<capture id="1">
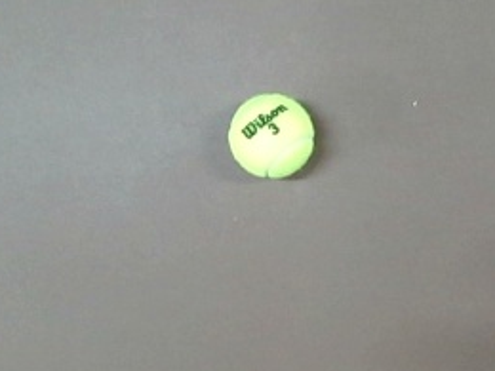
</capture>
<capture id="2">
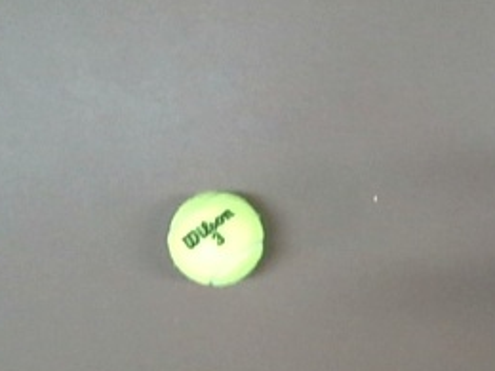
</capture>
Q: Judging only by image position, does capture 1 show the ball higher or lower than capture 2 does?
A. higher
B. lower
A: A.
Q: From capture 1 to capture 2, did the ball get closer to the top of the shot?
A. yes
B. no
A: B.
